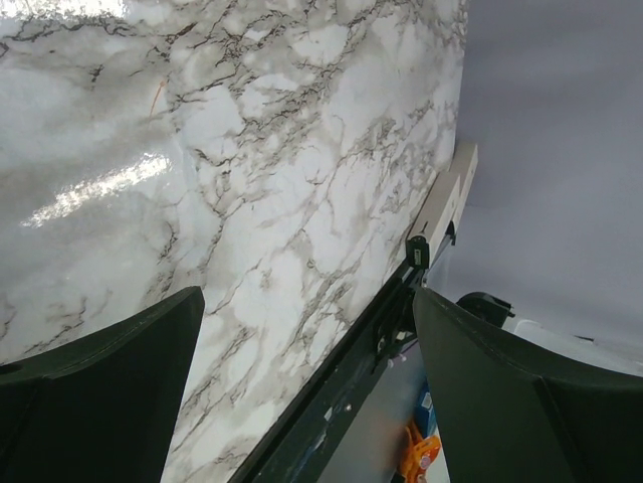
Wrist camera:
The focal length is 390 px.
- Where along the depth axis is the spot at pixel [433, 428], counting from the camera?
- 914 mm
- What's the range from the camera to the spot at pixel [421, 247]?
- 557 mm
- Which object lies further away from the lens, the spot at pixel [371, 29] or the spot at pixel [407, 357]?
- the spot at pixel [407, 357]
